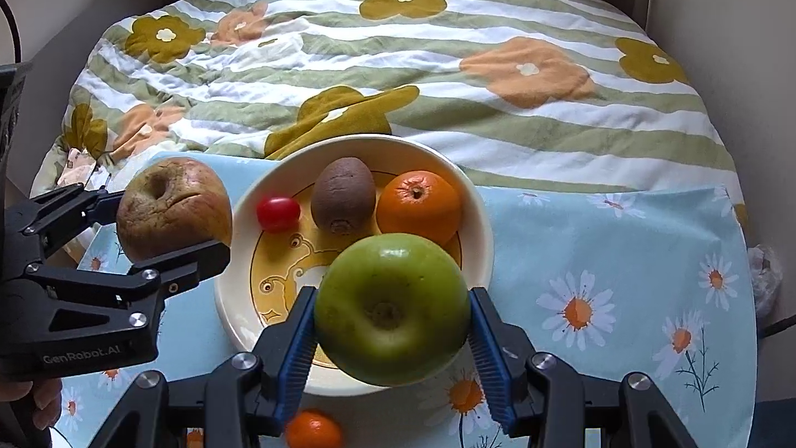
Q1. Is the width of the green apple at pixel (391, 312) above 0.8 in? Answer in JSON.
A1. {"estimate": true}

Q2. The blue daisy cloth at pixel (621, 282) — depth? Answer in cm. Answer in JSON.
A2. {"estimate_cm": 20.8}

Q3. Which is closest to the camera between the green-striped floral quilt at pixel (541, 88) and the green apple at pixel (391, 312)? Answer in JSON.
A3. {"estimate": "green apple"}

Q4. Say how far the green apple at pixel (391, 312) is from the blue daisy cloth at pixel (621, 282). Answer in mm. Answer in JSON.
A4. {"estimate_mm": 209}

